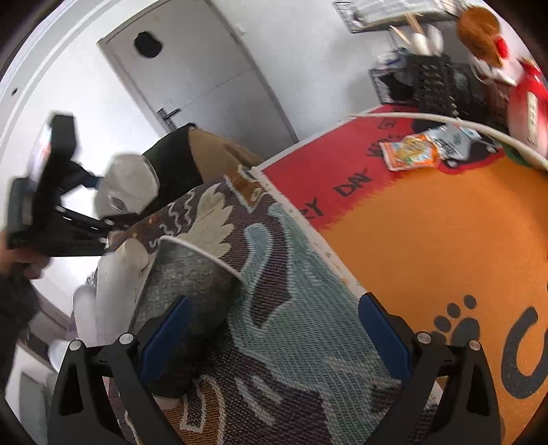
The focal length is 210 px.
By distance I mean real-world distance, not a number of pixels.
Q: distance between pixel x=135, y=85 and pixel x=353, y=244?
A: 1767 mm
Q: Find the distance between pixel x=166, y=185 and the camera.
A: 470 mm
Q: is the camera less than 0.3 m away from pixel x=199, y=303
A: yes
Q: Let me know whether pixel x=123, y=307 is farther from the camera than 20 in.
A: no
